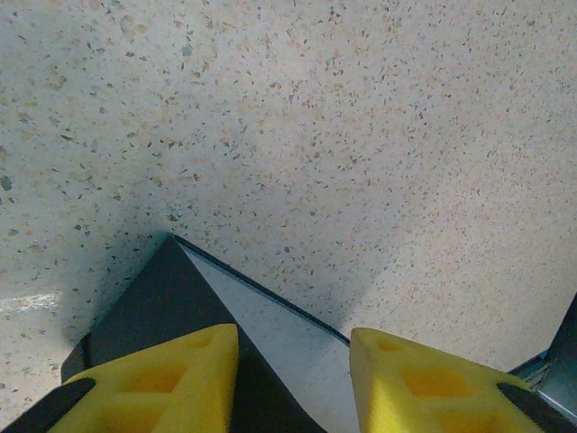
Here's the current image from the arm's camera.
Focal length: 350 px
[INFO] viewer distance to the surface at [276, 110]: 6.9 inches
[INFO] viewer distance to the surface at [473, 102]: 9.9 inches
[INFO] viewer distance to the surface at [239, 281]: 7.9 inches
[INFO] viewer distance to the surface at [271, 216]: 7.7 inches
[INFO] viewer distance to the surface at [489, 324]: 16.5 inches
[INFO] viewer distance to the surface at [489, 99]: 10.3 inches
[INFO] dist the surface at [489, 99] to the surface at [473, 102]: 0.7 inches
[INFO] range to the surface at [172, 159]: 6.2 inches
